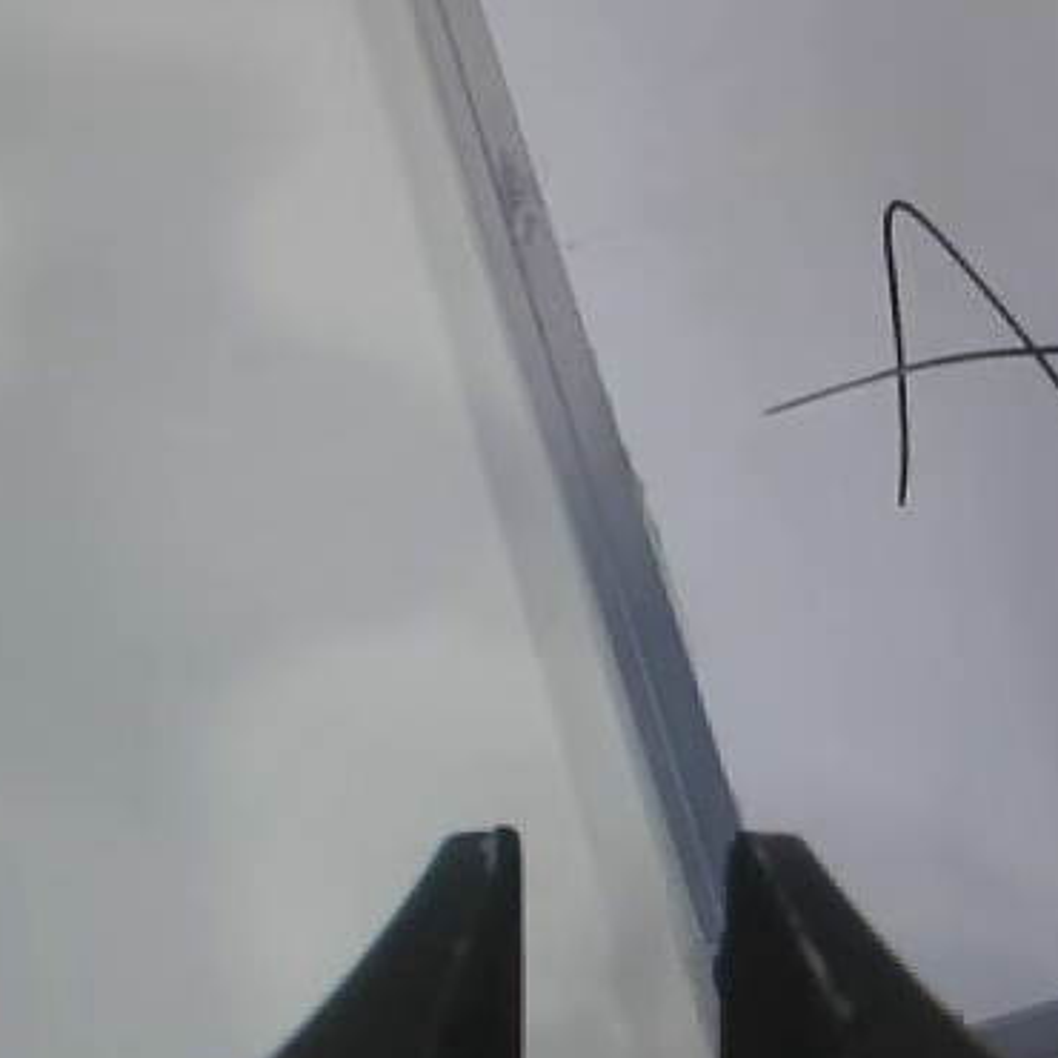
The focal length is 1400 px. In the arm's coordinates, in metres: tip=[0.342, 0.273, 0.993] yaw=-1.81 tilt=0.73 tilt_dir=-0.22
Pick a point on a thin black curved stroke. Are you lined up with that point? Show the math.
Thin black curved stroke: at (1027, 347)
Where the gripper would land if it went straight down: (623, 1053)
Gap right in the image ~ 0.106 m
Gap up in the image ~ 0.175 m
Image right, in the arm's axes = (cos(yaw), sin(yaw)) = (cos(-1.81), sin(-1.81)) = (-0.237, -0.972)
Image up, in the arm's axes = (-sin(yaw), cos(yaw)) = (0.972, -0.237)
Move = gap right * image right + gap up * image up = 0.106 * (-0.237, -0.972) + 0.175 * (0.972, -0.237) = (0.145, -0.145) m
Target = tip + move = (0.342, 0.273) + (0.145, -0.145) = (0.487, 0.128) m
Length of the move = sqrt(0.145**2 + (-0.145)**2) = 0.205 m
Lined up (within 0.02 m)? 0.205 >= 0.02, so no
